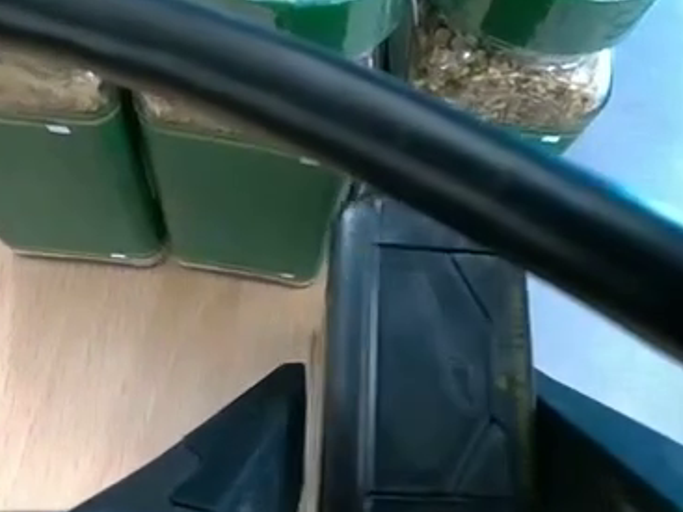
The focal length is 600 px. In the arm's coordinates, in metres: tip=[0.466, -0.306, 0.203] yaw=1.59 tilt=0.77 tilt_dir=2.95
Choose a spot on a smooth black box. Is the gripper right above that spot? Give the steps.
Smooth black box: at (425, 404)
Where the gripper would land: (407, 387)
Offset right in the image ≈ -0.005 m, after correcting for the viewing angle (in raw pixels, the point is right of the landing spot)
Offset up in the image ≈ -0.008 m
Image right, in the arm's axes = (cos(yaw), sin(yaw)) = (cos(1.59), sin(1.59)) = (-0.019, 1.000)
Image up, in the arm's axes = (-sin(yaw), cos(yaw)) = (-1.000, -0.019)
Move = offset right · image right + offset up · image up = -0.005 · (-0.019, 1.000) + (-0.008) · (-1.000, -0.019) = (0.008, -0.005) m
Goal = tip + move = (0.466, -0.306) + (0.008, -0.005) = (0.474, -0.311) m
Length of the move = √(0.008² + (-0.005)²) = 0.009 m
Lined up (within 0.02 m)? 0.009 < 0.02, so yes
